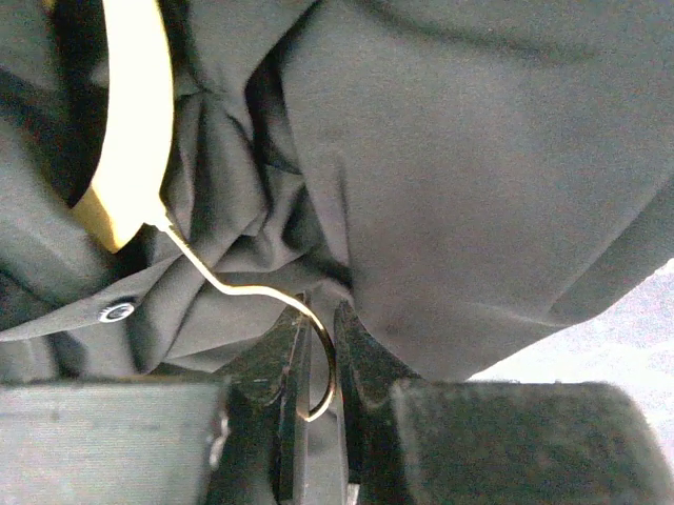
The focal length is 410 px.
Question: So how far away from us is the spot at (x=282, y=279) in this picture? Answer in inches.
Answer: That's 7.3in.

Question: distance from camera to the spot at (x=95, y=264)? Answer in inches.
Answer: Roughly 5.4in.

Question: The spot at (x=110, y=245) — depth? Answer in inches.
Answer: Around 5.6in.

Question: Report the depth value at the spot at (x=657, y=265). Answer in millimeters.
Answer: 163mm or so.

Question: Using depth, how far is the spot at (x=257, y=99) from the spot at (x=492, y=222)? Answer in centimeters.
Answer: Looks like 9.1cm.

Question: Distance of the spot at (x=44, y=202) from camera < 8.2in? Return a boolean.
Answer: True

